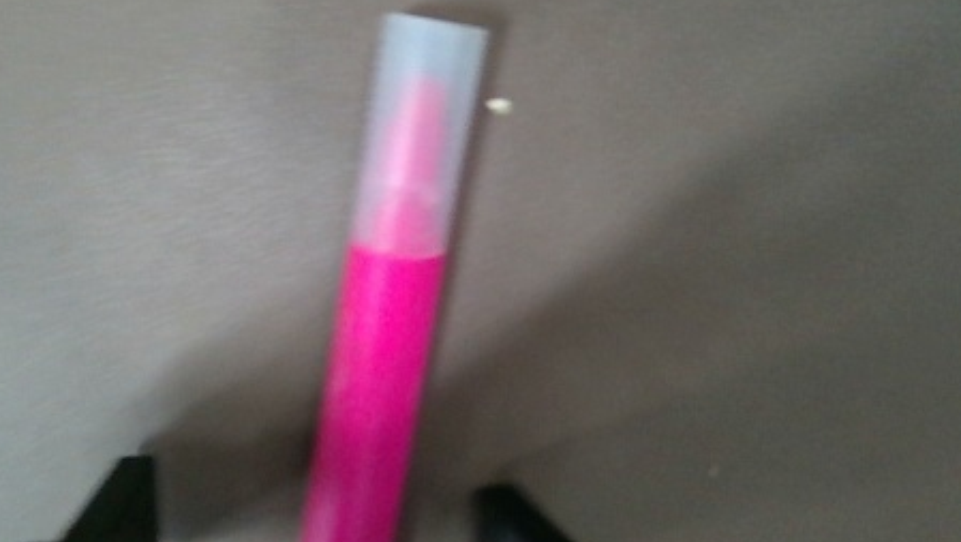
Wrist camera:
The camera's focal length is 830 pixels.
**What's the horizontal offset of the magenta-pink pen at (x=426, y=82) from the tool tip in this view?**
0.018 m right.

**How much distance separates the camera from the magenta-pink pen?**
Approximately 0.134 m.

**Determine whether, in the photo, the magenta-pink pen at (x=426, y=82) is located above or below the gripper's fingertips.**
Above.

